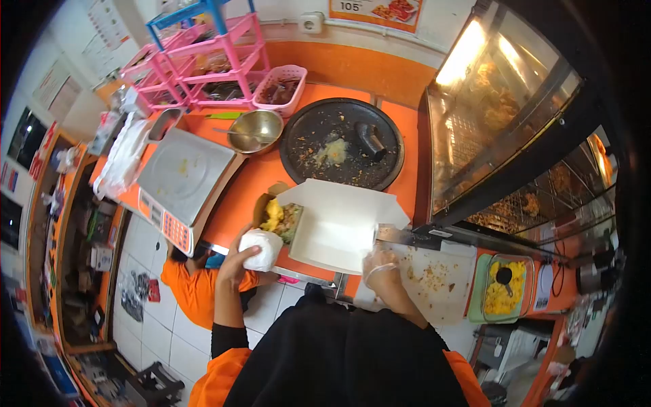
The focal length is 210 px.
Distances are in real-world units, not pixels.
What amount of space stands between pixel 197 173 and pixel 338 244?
0.41 m

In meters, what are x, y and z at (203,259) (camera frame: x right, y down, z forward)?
(-0.504, 0.263, 0.852)

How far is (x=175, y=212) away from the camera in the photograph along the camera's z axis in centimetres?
47.8

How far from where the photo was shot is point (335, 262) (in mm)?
473

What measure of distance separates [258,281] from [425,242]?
74.8cm

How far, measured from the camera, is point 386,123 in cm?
57.8

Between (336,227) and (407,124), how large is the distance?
0.45m

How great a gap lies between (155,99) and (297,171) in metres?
0.91

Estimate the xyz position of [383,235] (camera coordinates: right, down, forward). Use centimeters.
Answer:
(18.2, 8.3, 50.5)

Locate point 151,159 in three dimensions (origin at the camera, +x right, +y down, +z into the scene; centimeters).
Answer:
(-53.0, -14.1, 52.7)

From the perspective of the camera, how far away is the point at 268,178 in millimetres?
667

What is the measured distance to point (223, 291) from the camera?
1.242ft

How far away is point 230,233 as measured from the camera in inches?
23.97

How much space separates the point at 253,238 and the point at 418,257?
41.2 centimetres

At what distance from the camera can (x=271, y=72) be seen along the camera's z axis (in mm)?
678

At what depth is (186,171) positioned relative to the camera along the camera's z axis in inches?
19.87

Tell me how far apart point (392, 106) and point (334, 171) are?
1.212ft

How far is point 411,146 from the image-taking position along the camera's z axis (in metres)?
0.60
